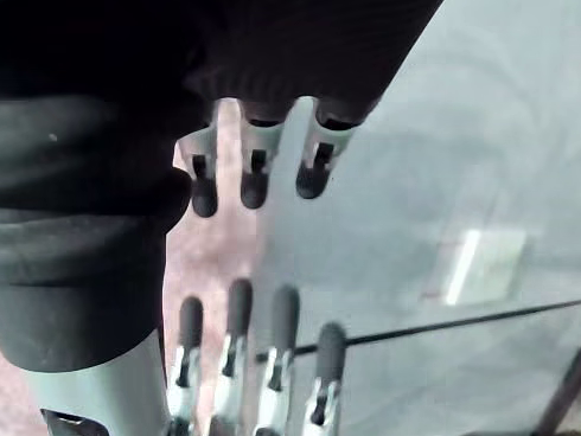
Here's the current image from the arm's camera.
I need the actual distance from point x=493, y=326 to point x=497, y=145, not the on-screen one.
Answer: 23.9 cm
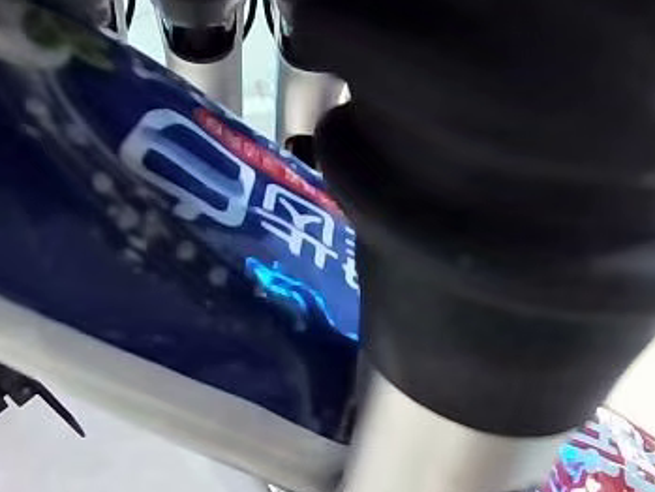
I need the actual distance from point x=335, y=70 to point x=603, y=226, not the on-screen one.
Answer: 3.1 cm
